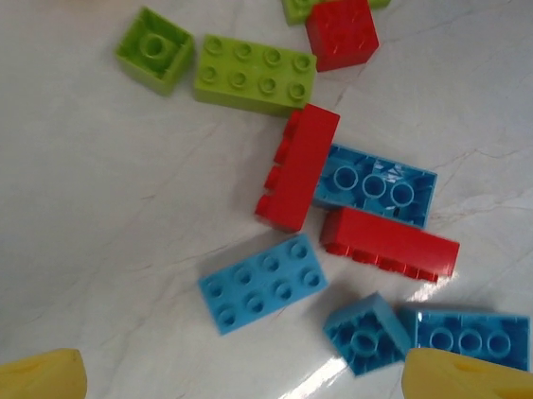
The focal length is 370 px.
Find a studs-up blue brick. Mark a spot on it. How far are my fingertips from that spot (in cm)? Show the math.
Where the fingertips would meet: pixel (243, 368), depth ~ 9.3 cm
Studs-up blue brick: pixel (282, 274), depth ~ 19.6 cm
Forward = object depth - fingertip depth = 19.6 - 9.3 = 10.3 cm
Right of the fingertips ~ 2.1 cm
Down from the fingertips ~ -1.1 cm
Distance = sqrt(forward**2 + right**2 + down**2) = sqrt(10.3**2 + 2.1**2 + (-1.1)**2) = 10.6 cm
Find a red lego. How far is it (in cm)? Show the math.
Location: (301, 153)
Opposite edges: (275, 227), (318, 108)
Size in pixels = sqrt((318 - 275)**2 + (227 - 108)**2) = 127 px
Physical size ~ 6.5 cm
Distance from the camera = focal length * physical size / size in pixels = 370 * 6.5 / 127 = 18.9 cm
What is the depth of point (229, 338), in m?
0.21
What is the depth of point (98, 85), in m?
0.21
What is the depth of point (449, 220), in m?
0.22
